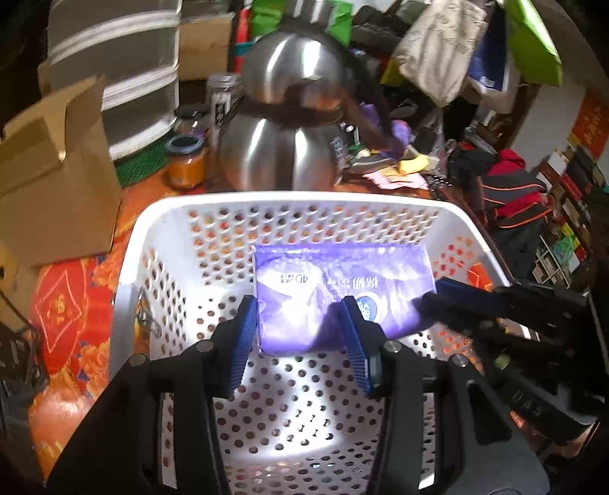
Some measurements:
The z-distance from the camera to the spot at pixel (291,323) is 0.120 metres.
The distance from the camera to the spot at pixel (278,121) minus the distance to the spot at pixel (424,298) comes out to 0.075 metres.
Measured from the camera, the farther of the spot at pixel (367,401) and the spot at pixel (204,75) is the spot at pixel (204,75).
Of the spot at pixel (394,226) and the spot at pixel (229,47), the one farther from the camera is the spot at pixel (229,47).
